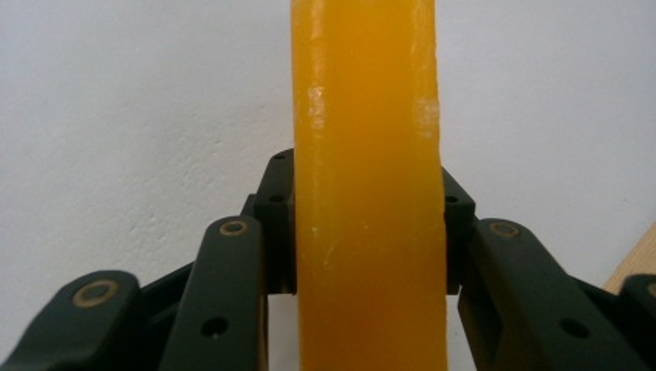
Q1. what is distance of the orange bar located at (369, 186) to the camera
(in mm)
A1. The camera is 75 mm from the orange bar located at (369, 186).

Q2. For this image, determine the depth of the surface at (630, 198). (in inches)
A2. About 5.9 in.

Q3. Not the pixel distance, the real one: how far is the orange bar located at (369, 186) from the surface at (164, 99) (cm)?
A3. That's roughly 11.2 cm.

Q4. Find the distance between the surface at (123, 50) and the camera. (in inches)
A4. Its depth is about 5.7 in.

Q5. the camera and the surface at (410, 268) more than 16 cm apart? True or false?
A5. False

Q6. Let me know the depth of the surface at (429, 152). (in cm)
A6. Close to 7.7 cm.

